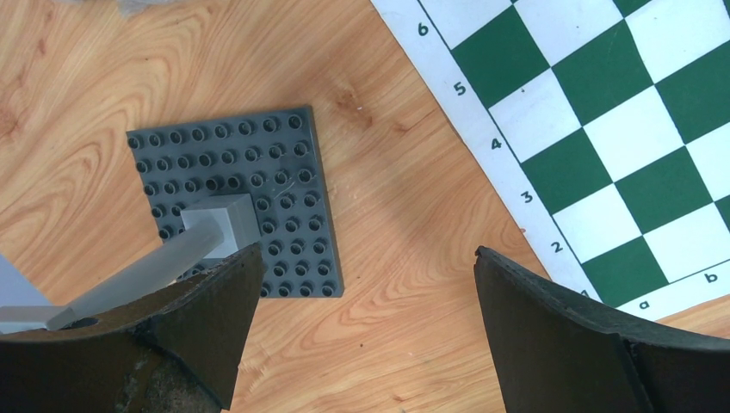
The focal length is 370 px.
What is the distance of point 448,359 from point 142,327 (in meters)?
0.236

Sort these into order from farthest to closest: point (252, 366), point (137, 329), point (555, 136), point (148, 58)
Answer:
1. point (252, 366)
2. point (148, 58)
3. point (555, 136)
4. point (137, 329)

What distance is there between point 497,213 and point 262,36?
173 mm

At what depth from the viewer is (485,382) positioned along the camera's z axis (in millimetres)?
269

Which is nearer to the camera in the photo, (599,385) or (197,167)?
(599,385)

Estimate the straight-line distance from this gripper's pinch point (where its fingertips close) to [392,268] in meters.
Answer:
0.104

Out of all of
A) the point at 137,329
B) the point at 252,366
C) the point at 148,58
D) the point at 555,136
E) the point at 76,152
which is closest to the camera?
the point at 137,329

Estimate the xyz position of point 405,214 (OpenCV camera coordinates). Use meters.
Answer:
(0.022, 0.003, 0.236)

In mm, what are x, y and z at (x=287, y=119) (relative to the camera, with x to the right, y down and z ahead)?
(-49, -53, 215)

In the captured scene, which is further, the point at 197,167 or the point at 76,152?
the point at 76,152

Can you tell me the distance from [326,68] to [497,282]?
0.154 m

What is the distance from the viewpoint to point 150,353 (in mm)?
73

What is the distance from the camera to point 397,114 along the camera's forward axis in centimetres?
21.5

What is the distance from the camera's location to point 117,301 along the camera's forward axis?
0.143 metres

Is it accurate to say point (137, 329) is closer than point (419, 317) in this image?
Yes

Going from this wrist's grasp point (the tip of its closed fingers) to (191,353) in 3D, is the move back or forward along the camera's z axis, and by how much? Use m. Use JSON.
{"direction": "back", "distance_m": 0.060}

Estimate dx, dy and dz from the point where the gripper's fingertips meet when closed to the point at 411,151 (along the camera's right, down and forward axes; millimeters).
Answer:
(25, -53, 72)

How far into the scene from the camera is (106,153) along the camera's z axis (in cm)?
26.1

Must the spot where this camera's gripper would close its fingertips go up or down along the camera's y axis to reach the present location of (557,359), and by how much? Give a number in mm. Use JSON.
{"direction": "down", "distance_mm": 17}

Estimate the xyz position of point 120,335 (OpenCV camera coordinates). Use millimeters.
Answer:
(-44, 22, 64)

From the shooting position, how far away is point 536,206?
21.7 cm

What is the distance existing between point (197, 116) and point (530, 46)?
20.1 centimetres

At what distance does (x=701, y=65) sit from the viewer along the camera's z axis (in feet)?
0.589

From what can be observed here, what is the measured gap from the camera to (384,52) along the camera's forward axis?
205 mm

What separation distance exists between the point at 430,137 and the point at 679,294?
176 millimetres

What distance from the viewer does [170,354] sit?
8.0cm

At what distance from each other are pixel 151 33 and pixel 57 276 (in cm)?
22.8
